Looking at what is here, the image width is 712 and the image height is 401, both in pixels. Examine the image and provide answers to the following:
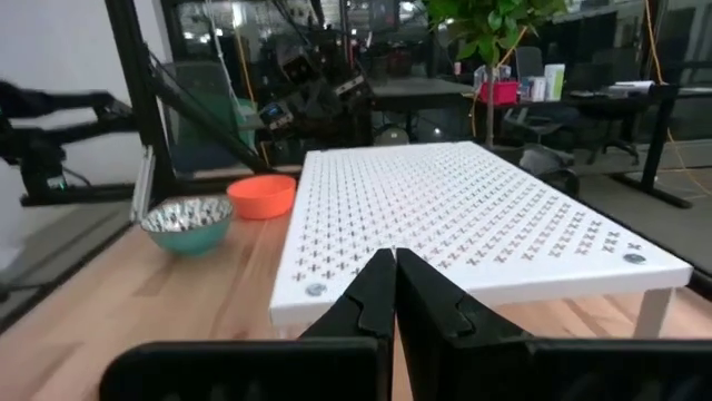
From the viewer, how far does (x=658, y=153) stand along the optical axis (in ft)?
9.020

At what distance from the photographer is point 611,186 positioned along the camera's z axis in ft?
9.740

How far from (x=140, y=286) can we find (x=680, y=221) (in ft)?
9.990

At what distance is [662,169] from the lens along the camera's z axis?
3100mm

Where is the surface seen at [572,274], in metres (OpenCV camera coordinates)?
(0.110, 0.038, 0.187)

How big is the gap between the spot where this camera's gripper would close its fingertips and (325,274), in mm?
96

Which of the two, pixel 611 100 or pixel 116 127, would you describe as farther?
pixel 611 100

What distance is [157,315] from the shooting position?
39.2 centimetres

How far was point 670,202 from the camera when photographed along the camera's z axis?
262.8 cm

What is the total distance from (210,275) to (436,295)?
1.483 feet

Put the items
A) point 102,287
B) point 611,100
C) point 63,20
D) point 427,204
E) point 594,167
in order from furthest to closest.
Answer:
point 594,167 > point 611,100 > point 63,20 > point 102,287 > point 427,204

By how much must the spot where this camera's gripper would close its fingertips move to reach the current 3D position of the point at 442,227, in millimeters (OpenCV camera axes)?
(43, 0, 137)

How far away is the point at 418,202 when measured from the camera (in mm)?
294

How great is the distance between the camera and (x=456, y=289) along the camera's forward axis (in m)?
0.077

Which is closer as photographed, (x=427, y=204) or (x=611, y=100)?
(x=427, y=204)

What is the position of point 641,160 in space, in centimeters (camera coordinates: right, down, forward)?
(250.8, -36.6, 319.3)

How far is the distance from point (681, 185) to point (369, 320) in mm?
3817

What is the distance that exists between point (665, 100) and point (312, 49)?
9.526 ft

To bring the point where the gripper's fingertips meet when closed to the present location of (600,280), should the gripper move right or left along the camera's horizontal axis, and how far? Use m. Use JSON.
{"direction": "right", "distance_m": 0.113}

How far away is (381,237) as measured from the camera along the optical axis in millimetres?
236

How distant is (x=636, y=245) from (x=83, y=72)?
7.663 ft

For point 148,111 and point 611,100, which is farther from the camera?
point 611,100

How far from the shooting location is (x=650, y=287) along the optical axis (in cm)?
18.9

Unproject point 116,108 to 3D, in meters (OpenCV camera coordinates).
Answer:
(-0.581, -0.217, 0.828)

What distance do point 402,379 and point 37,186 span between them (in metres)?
0.819

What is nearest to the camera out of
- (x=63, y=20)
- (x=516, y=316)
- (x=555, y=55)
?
(x=516, y=316)

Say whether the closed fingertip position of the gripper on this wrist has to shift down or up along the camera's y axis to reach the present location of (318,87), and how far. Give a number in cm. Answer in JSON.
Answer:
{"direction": "up", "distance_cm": 19.6}
